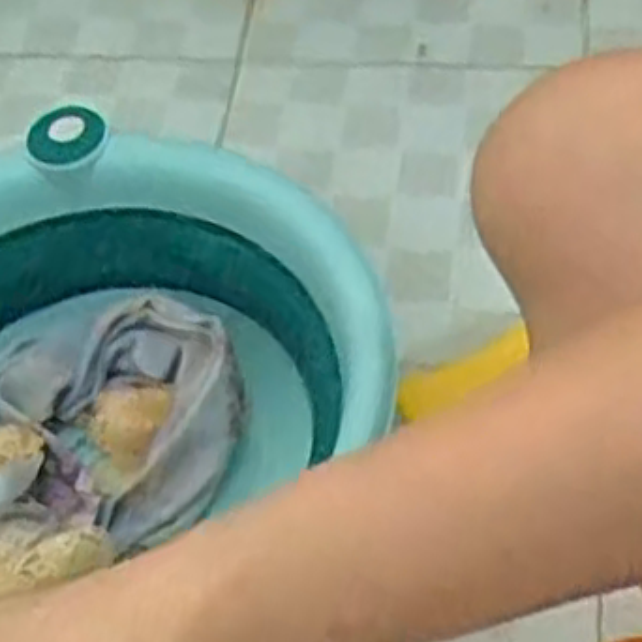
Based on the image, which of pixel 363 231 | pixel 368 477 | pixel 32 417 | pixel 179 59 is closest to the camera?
pixel 368 477

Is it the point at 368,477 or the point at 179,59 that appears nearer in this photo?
the point at 368,477

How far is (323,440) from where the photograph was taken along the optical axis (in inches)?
29.06

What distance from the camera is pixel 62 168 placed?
0.771m

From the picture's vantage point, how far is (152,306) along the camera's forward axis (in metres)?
0.805

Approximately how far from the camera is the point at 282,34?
1.041m

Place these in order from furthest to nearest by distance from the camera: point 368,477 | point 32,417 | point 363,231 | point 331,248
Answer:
point 363,231, point 32,417, point 331,248, point 368,477

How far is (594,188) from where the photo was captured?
37.2 cm

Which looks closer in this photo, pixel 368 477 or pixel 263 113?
pixel 368 477

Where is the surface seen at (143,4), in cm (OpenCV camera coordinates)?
(-15.7, -27.8, 104.2)

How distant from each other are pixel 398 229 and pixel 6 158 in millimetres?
290

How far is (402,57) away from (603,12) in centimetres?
17.8

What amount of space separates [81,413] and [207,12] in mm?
415

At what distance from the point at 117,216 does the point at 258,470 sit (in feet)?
0.609

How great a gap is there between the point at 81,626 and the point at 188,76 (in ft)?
2.554

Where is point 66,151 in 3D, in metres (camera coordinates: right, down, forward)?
(-0.166, -0.111, 0.784)

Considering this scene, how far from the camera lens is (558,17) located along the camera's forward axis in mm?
1032

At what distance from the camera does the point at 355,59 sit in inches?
39.90

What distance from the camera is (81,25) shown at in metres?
1.052

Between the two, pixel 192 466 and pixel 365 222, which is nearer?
pixel 192 466

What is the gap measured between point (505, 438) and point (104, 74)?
30.78 inches

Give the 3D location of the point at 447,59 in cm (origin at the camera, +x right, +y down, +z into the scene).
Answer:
(10.6, -22.0, 98.9)

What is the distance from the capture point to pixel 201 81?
1.011 metres
